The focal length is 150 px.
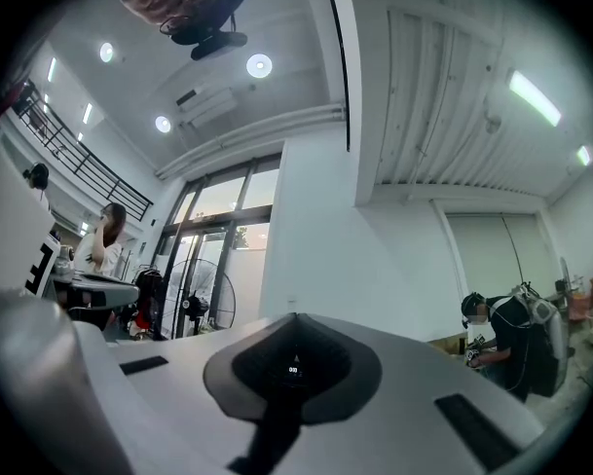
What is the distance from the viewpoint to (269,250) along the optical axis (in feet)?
6.493

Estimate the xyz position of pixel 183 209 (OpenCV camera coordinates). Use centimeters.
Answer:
(-332.6, -82.8, 368.5)

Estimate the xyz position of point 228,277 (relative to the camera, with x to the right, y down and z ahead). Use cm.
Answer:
(-114.1, 67.7, 229.0)

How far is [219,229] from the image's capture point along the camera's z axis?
2.823 metres

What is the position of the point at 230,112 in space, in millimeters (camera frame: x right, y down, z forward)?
(-1879, -3579, 3252)

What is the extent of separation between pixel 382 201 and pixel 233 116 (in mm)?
4508

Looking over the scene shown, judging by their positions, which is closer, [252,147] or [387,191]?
[387,191]

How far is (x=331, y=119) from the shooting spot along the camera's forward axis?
3021mm

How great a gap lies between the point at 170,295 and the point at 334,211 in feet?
11.680

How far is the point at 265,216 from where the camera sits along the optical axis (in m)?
2.634

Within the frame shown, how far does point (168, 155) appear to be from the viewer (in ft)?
12.683

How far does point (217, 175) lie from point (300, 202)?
3.297m

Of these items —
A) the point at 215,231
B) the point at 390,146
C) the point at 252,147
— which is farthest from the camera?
the point at 252,147

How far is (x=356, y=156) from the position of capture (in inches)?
55.69

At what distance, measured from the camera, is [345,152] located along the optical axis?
259.3 cm

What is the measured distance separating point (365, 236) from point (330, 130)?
288.6cm

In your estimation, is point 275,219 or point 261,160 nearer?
point 275,219

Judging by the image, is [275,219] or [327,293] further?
[275,219]

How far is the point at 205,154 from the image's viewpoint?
3.671 metres

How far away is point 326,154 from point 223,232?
2.588 m

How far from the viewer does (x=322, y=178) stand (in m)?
2.378

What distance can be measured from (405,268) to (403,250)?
22.2 centimetres

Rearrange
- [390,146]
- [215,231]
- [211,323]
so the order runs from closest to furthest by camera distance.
[390,146] < [211,323] < [215,231]
